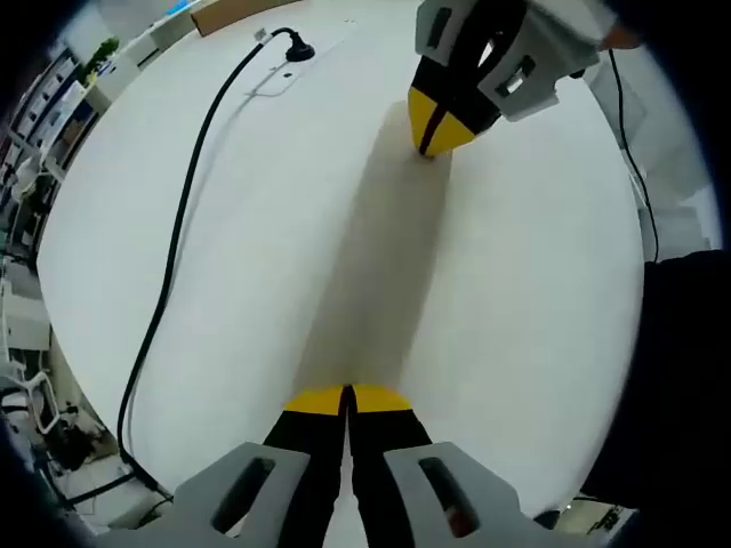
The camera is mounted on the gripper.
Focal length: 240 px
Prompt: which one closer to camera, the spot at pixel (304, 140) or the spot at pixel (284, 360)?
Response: Looking at the spot at pixel (304, 140) and the spot at pixel (284, 360), what sits nearer the lens is the spot at pixel (284, 360).

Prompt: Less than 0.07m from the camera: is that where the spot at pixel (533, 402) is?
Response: no

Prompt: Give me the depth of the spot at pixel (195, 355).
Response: From the viewpoint of this photo, the spot at pixel (195, 355) is 0.150m away.

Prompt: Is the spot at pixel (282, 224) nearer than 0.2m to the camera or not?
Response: yes

